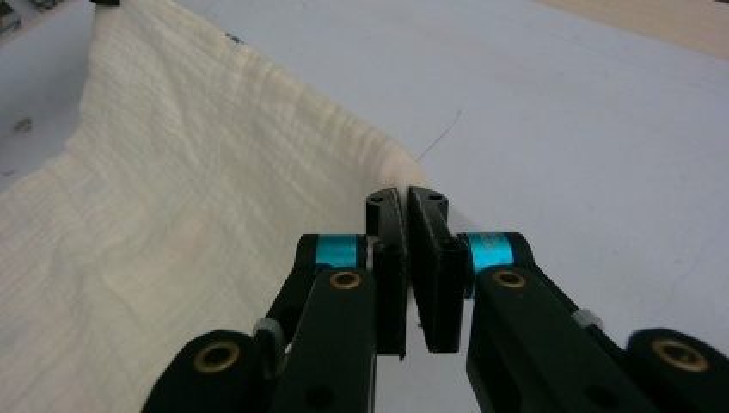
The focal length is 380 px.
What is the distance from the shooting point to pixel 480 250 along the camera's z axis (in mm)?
80

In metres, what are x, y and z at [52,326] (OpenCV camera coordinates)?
(-0.174, 0.067, 0.208)

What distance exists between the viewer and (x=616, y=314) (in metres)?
0.15

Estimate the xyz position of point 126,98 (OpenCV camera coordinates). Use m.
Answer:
(-0.173, -0.078, 0.270)

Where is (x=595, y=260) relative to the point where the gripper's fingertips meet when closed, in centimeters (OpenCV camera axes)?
(9.3, 1.8, 5.2)

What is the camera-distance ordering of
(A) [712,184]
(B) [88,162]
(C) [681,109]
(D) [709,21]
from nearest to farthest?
(A) [712,184], (C) [681,109], (D) [709,21], (B) [88,162]

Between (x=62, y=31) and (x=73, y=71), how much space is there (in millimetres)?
89

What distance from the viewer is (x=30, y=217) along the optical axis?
0.26 metres

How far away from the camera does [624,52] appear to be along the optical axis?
8.68 inches

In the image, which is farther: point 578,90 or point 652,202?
point 578,90

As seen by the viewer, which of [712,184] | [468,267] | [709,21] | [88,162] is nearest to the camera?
[468,267]

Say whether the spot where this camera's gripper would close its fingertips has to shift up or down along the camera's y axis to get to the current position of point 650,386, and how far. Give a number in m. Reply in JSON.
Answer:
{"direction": "down", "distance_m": 0.019}

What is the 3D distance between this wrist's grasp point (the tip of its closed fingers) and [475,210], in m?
0.09

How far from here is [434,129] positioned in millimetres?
221

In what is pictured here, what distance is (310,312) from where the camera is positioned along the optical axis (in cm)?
6.2

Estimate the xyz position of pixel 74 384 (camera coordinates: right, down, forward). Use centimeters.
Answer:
(-14.5, 9.0, 18.7)

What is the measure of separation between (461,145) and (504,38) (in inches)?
3.70

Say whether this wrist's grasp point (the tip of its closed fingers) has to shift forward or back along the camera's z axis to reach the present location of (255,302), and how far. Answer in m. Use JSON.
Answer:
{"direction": "forward", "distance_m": 0.076}

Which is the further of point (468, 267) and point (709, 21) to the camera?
point (709, 21)

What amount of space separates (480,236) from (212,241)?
0.17 metres

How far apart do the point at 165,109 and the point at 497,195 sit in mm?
223

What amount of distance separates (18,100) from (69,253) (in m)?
0.21

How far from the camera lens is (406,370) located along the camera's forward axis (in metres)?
0.16

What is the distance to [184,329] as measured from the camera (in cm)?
18.9

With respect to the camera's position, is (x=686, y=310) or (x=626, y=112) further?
(x=626, y=112)

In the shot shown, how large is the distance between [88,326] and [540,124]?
0.27 metres

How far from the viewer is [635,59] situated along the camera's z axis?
0.708 ft
